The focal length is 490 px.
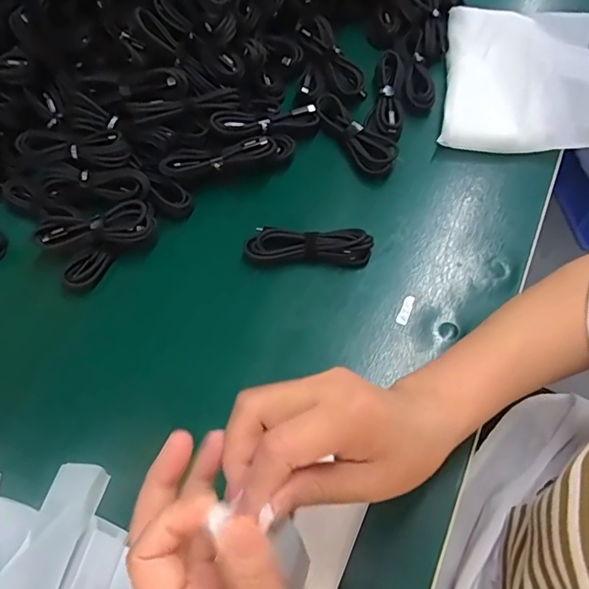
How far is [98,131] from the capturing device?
49.2 centimetres

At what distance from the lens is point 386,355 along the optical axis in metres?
0.42

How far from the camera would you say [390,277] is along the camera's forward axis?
44.9 cm

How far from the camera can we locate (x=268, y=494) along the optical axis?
228mm

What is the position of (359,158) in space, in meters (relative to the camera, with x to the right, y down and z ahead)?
(0.066, -0.137, 0.496)

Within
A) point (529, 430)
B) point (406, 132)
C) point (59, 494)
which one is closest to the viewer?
point (59, 494)

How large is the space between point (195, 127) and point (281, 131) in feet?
0.29

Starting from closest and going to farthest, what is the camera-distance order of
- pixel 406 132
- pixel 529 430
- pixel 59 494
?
pixel 59 494 < pixel 529 430 < pixel 406 132

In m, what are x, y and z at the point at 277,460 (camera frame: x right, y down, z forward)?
(-0.008, 0.076, 0.227)

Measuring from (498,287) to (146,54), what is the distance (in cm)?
40.4

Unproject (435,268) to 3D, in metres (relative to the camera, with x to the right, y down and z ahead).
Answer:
(0.130, -0.024, 0.452)

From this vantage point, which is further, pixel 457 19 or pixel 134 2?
pixel 457 19

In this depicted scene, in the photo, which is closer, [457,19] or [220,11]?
[220,11]

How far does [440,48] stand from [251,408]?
49.3 centimetres

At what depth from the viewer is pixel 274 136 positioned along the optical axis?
0.50 m

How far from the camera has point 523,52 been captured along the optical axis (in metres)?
0.49

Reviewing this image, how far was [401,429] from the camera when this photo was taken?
24.9 cm

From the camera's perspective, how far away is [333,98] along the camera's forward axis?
20.43 inches

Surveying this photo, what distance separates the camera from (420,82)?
516 mm

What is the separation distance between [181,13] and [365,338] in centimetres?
37.7

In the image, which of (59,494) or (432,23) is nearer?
(59,494)

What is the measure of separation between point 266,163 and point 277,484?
1.150 feet

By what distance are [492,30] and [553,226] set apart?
95.0cm
